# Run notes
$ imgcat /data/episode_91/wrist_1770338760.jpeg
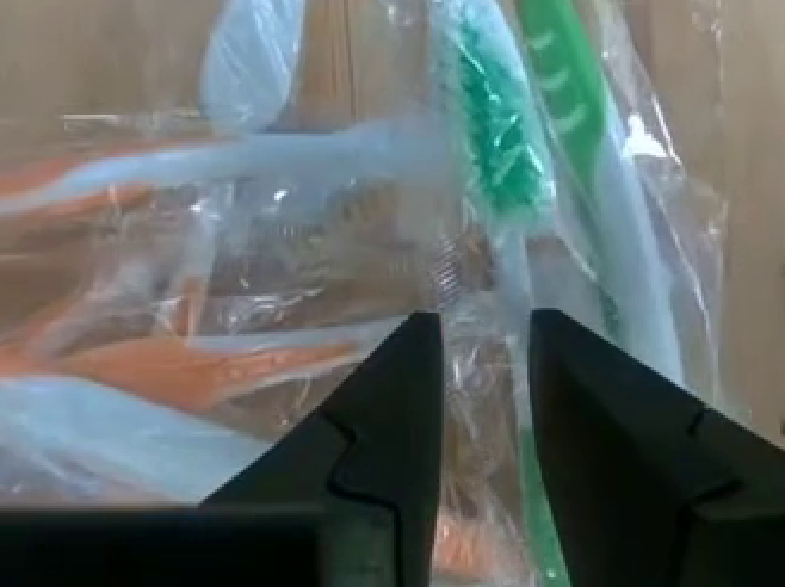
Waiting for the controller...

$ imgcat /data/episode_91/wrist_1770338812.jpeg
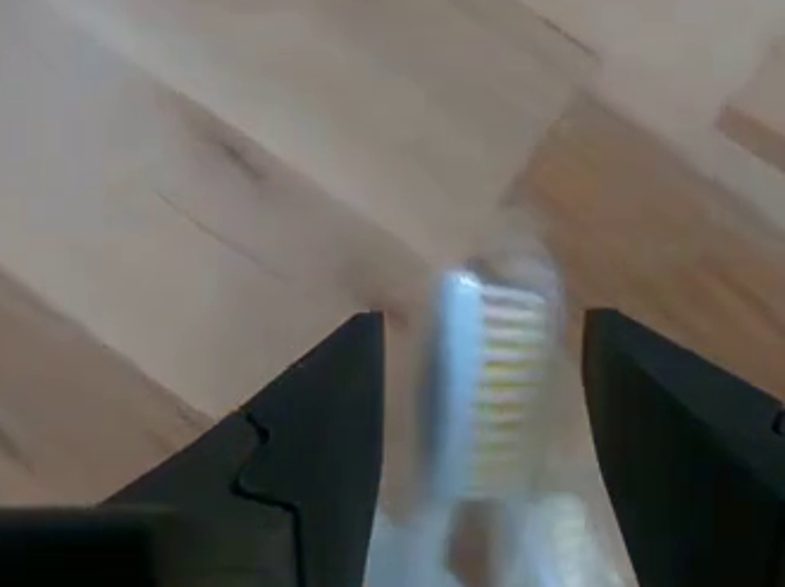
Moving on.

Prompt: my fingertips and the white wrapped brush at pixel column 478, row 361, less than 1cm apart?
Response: no

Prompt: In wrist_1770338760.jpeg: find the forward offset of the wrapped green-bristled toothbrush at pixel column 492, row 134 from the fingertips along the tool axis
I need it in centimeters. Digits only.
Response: 2.7

